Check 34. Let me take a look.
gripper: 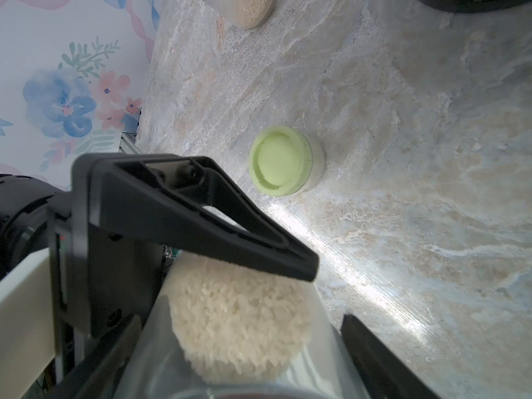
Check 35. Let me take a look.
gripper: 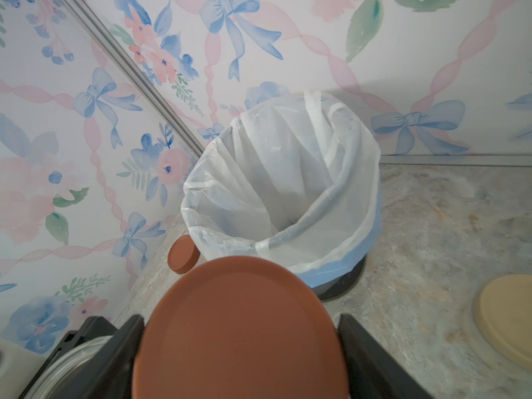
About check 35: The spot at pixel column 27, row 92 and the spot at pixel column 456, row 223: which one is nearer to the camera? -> the spot at pixel column 456, row 223
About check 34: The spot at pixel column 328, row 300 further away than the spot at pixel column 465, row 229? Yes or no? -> yes
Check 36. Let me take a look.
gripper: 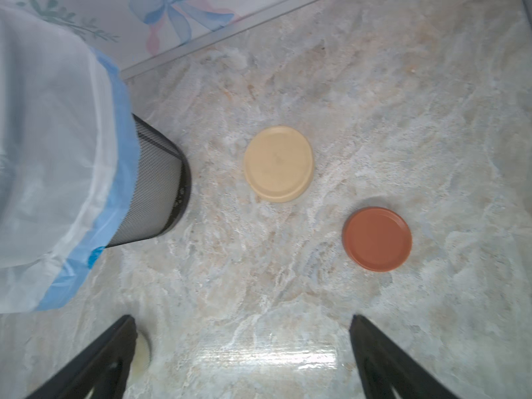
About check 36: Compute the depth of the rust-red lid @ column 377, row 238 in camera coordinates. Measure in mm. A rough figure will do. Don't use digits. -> three hundred twenty-two millimetres
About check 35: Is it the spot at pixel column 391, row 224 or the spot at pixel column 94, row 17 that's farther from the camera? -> the spot at pixel column 94, row 17
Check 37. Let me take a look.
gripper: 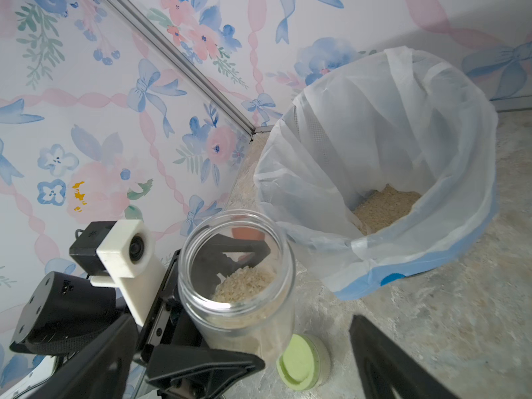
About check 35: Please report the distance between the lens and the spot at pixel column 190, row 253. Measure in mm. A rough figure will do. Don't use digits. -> four hundred seventy-nine millimetres
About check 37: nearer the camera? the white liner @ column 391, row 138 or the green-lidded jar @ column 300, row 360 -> the white liner
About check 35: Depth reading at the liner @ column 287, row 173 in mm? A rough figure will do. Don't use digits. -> four hundred millimetres
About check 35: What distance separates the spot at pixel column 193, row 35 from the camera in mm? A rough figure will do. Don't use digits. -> five hundred four millimetres
